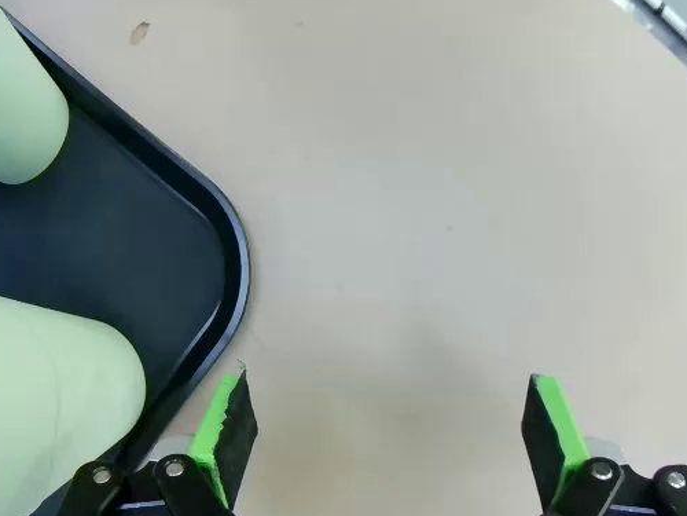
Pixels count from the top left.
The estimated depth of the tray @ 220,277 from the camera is 248 mm.
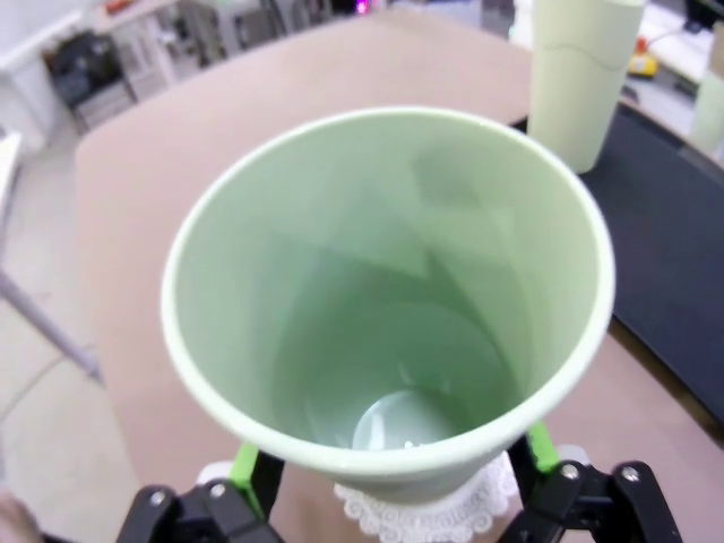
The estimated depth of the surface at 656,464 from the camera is 169 mm.
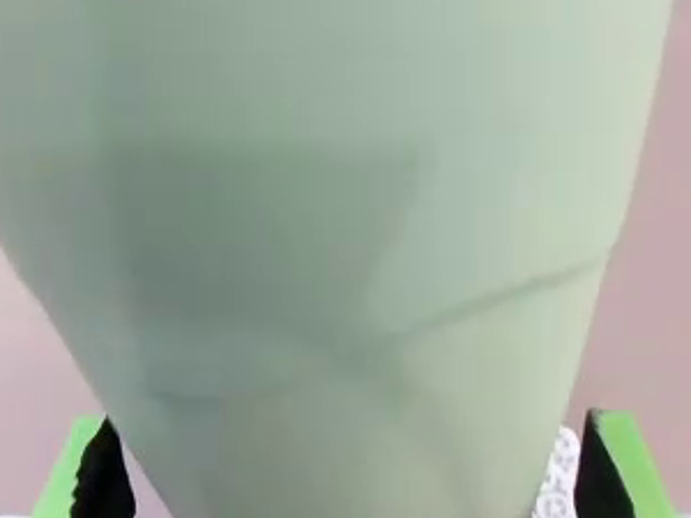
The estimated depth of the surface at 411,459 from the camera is 95 mm.
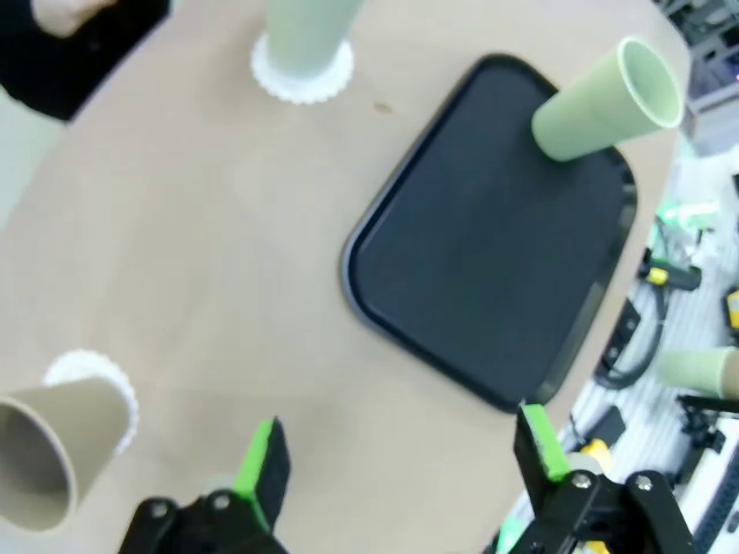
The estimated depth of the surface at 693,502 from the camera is 600 mm.
